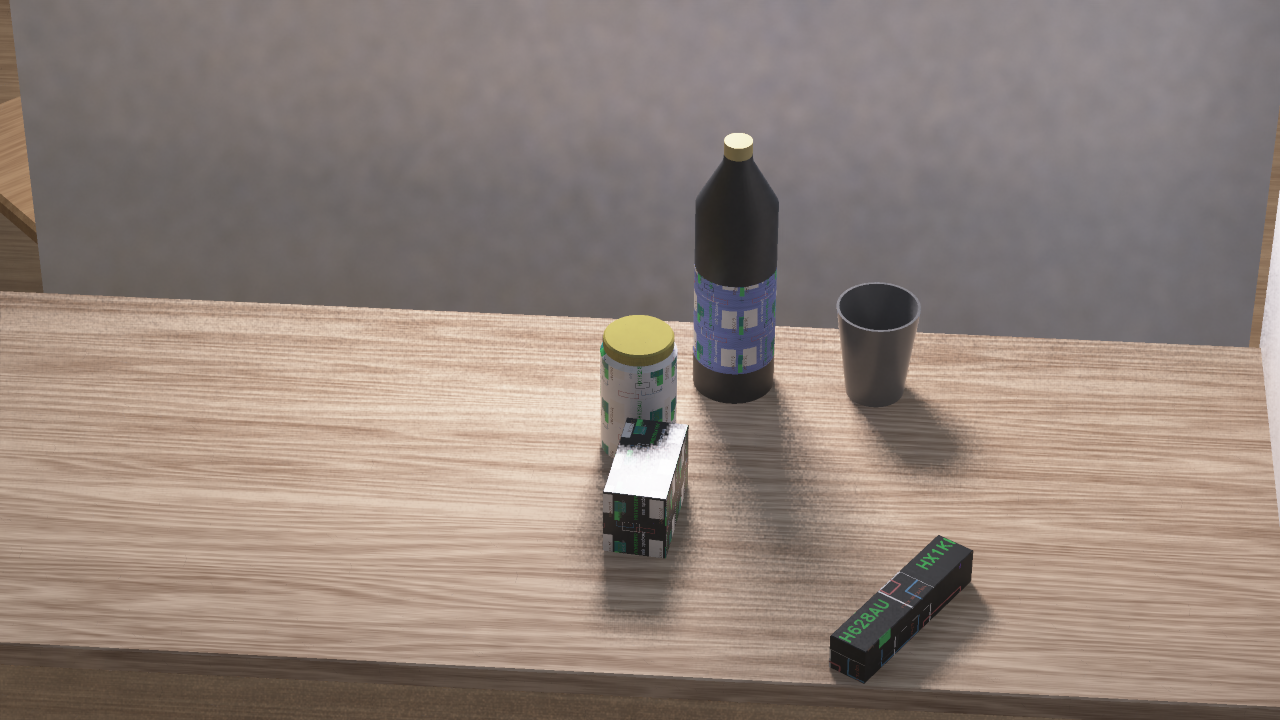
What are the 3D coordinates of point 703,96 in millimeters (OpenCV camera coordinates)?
(73, -301, 4179)

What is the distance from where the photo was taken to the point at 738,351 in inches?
153.78

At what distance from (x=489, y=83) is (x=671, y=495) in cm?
68.1

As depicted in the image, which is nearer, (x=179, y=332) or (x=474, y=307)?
(x=179, y=332)

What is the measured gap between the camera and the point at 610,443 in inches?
151.71

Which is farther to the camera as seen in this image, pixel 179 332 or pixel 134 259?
pixel 134 259

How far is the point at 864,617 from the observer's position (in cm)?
360.3

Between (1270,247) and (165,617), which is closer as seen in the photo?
(165,617)

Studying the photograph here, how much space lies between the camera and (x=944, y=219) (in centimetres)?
425.6

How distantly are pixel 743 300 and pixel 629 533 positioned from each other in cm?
30.2

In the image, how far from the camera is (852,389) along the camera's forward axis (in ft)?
12.932

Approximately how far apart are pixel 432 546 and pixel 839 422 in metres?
0.476

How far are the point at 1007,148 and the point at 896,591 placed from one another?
0.749 m

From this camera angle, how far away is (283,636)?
3.642m

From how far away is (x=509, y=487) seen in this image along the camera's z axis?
3.832 metres

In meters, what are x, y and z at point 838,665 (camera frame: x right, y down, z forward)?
(0.195, 0.301, 3.596)

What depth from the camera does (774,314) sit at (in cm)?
391.6
